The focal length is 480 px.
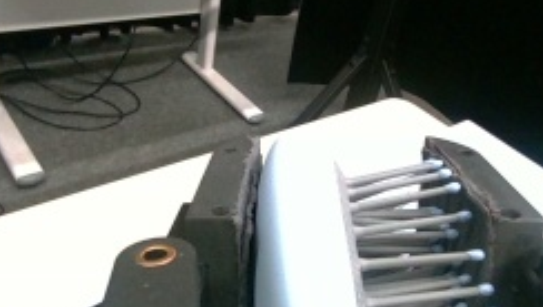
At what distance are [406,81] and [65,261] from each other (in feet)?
4.614

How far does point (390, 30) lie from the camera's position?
4.810 ft

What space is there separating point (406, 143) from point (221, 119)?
118.6 centimetres

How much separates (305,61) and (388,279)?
158.6 centimetres

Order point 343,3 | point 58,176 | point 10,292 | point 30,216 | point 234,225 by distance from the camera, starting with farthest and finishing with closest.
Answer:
point 343,3 → point 58,176 → point 30,216 → point 10,292 → point 234,225

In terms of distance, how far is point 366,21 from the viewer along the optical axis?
150.1 centimetres

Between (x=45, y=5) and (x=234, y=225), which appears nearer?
(x=234, y=225)

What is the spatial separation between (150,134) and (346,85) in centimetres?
63.1

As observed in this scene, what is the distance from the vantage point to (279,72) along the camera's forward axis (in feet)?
6.567

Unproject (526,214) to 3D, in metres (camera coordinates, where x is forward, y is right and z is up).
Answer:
(0.078, 0.042, -0.010)

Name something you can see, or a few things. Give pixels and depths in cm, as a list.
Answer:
- grey bristles (419,270): 8.5 cm

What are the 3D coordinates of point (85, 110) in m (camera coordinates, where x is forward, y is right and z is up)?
(1.574, -0.589, 0.139)

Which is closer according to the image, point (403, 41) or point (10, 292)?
point (10, 292)

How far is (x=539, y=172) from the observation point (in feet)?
1.640

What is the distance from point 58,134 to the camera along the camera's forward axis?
1464mm

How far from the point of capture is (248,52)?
2087mm

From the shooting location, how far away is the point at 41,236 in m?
0.356

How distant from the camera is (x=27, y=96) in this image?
1578 millimetres
